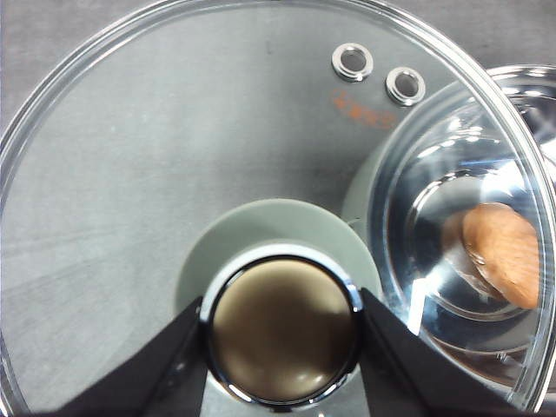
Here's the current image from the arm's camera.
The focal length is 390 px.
**Question:** What's the camera's distance to the point at (160, 183)? Reply in plain English.
**Answer:** Close to 42.3 centimetres.

**Question:** Quick one: depth of the point at (248, 46)? Reply in plain English.
**Answer:** Around 44.5 centimetres.

**Question:** Which one is closer up, the point at (115, 378) or the point at (33, 278)? Reply in plain English.
**Answer:** The point at (115, 378) sits closer.

**Question:** Tell me the distance between the point at (248, 46) and the point at (68, 341). Reply in plain English.
**Answer:** About 36.5 centimetres.

**Question:** Estimate, in the real 3D scene, the distance from the point at (236, 230) to the point at (115, 378). Reply in plain English.
**Answer:** Around 5.5 centimetres, point to point.

**Question:** How far does the point at (68, 341) lie from the point of view of this shot? Reply in plain English.
**Answer:** 39.8 centimetres.

